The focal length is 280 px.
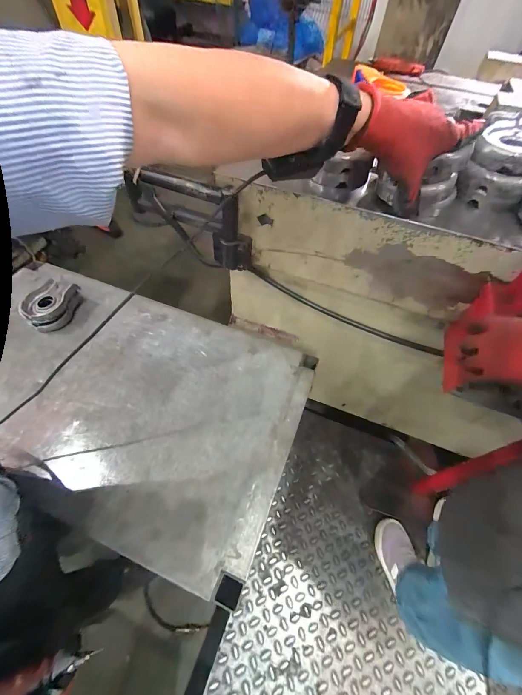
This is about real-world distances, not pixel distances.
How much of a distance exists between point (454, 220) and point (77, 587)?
135.9 cm

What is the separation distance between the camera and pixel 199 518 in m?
0.500

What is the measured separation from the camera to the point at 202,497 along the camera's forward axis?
517 millimetres

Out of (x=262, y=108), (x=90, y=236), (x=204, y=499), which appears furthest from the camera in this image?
(x=90, y=236)

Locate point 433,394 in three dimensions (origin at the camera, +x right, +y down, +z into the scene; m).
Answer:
(0.448, 0.121, 0.728)

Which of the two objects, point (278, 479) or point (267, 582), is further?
point (267, 582)

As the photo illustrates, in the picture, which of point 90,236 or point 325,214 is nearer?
point 325,214

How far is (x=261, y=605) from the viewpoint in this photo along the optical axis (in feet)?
2.533

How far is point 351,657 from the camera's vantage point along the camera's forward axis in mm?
721

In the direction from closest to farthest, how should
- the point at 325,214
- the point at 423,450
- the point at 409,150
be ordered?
the point at 409,150
the point at 325,214
the point at 423,450

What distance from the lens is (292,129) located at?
0.263 meters

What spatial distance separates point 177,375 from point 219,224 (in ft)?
1.133

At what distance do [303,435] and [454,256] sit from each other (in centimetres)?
78.1

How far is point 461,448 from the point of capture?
86.8 centimetres

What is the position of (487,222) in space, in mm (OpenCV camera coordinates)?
(341, -189, 423)

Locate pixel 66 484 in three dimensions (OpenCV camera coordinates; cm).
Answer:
(-35.7, 25.2, 51.5)

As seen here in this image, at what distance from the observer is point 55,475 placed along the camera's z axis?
20.59 inches

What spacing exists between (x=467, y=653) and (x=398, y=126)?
0.806m

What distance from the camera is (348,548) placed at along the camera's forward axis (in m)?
0.845

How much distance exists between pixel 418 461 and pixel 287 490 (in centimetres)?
43.9

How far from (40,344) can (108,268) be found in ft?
4.735

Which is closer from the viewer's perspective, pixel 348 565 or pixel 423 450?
pixel 348 565

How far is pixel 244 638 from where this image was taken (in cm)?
72.8
